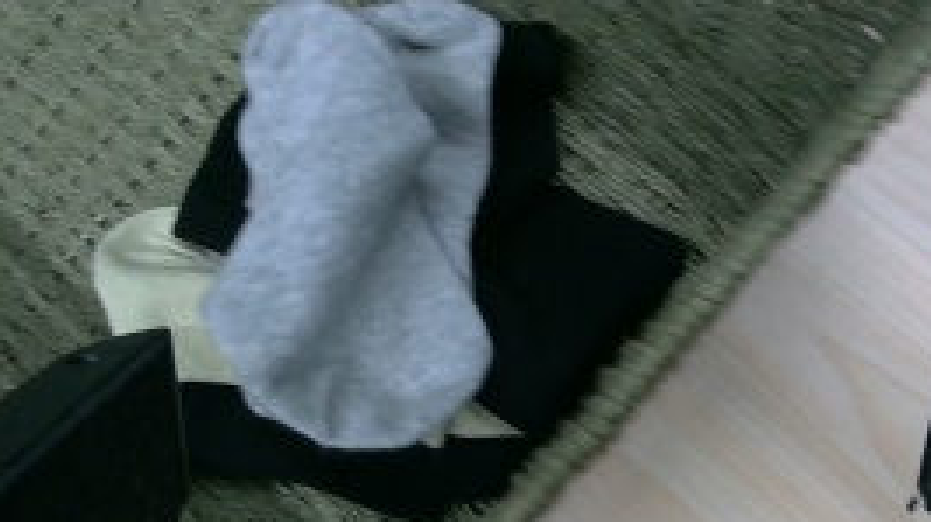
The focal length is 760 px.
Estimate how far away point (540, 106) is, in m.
0.243
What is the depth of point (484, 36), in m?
0.225
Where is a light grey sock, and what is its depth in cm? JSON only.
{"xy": [341, 306], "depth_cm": 20.8}
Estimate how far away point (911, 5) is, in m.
0.160
